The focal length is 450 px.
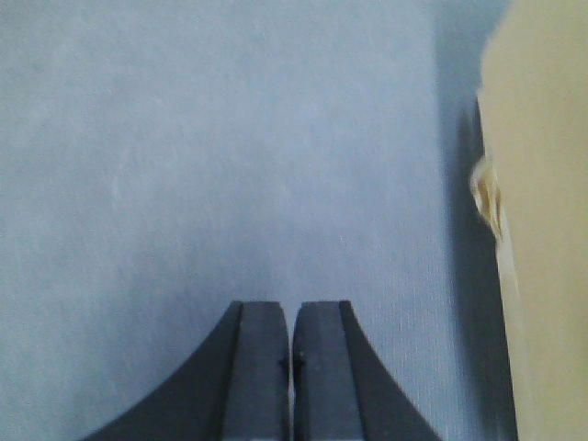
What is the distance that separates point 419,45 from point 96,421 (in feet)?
1.39

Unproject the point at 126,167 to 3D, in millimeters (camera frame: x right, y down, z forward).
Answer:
(-136, -30, 394)

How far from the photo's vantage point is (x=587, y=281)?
0.656 ft

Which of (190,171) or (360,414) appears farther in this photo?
(190,171)

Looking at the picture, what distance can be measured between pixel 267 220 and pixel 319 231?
42 millimetres

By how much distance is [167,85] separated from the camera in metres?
0.44

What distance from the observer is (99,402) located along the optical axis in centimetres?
30.5

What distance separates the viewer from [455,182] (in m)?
0.38

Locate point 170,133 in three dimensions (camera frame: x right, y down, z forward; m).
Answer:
(-0.102, -0.062, 0.410)

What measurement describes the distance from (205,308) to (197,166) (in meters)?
0.12

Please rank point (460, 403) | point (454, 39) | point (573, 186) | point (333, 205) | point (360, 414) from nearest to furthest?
point (360, 414) < point (573, 186) < point (460, 403) < point (333, 205) < point (454, 39)

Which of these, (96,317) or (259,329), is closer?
(259,329)

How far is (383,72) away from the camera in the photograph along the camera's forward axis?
0.44m

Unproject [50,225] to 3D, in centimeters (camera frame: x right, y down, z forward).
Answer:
(-18.7, 1.9, 36.9)

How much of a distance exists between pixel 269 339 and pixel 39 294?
1.018 ft

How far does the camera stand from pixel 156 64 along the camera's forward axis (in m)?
0.45

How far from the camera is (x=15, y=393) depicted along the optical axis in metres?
0.31

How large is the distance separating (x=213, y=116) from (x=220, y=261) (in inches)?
5.65

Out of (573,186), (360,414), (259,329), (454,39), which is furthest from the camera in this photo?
(454,39)

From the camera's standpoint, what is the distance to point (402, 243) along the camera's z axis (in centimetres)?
35.4

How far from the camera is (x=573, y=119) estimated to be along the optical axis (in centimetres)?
23.0

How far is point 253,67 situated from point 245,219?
166 mm

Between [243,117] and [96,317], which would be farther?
[243,117]
